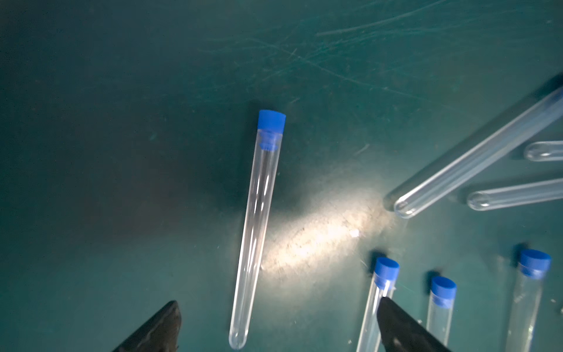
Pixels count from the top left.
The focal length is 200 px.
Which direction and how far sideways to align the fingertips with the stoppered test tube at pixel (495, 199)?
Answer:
Looks like 17.5 cm to the right.
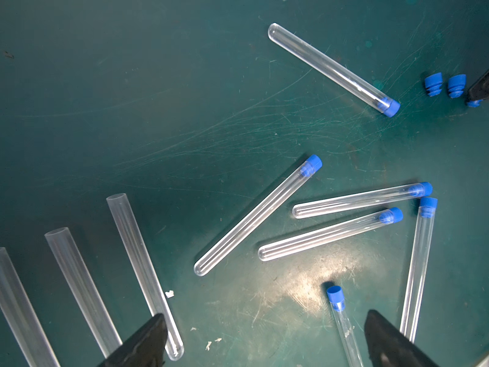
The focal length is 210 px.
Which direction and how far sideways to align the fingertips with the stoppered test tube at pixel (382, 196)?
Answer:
Looks like 12.9 cm to the right.
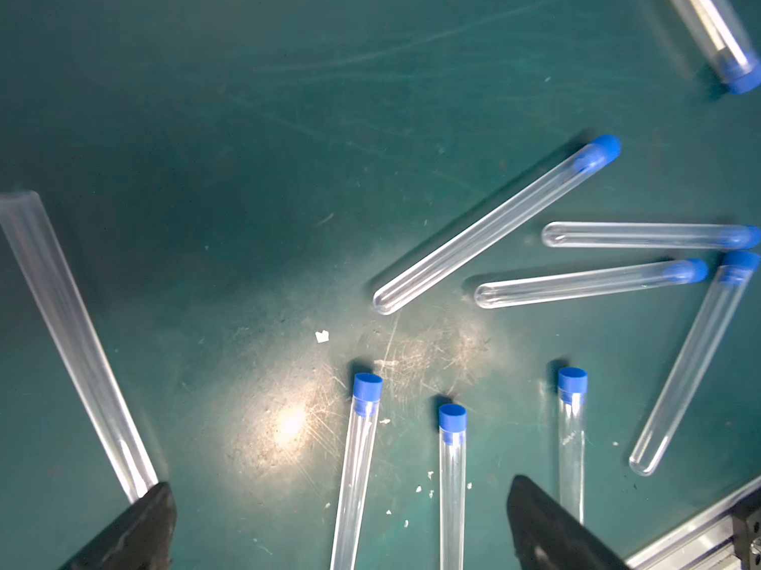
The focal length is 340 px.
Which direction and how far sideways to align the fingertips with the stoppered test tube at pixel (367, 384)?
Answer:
Looks like 1.4 cm to the right.
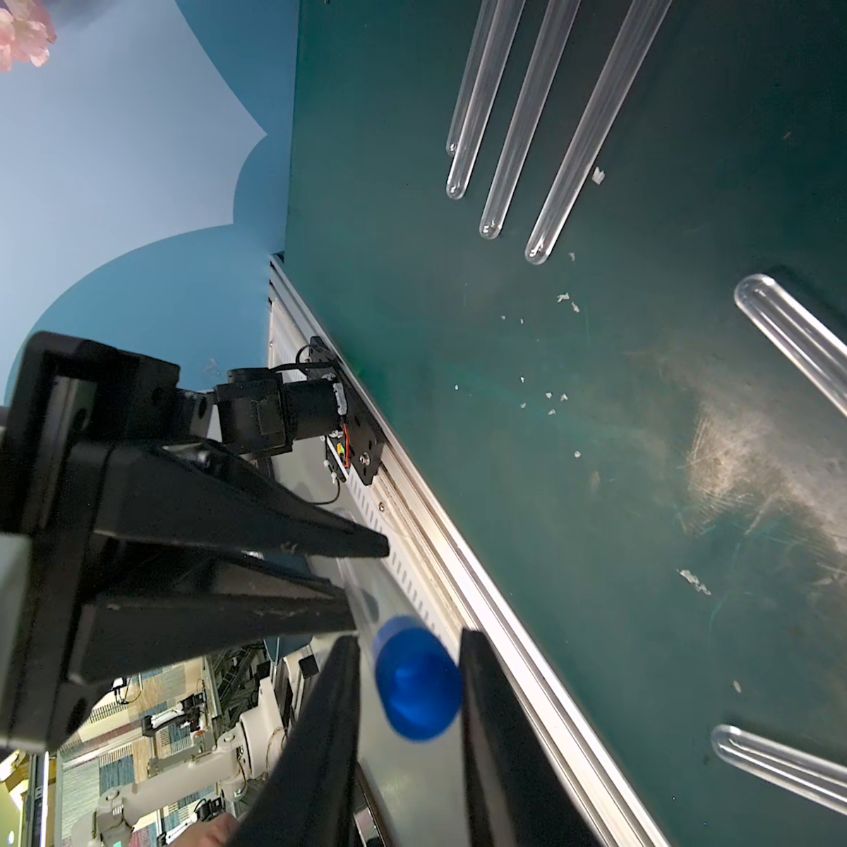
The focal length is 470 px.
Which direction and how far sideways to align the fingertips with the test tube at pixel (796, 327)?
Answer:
Looks like 14.7 cm to the right.
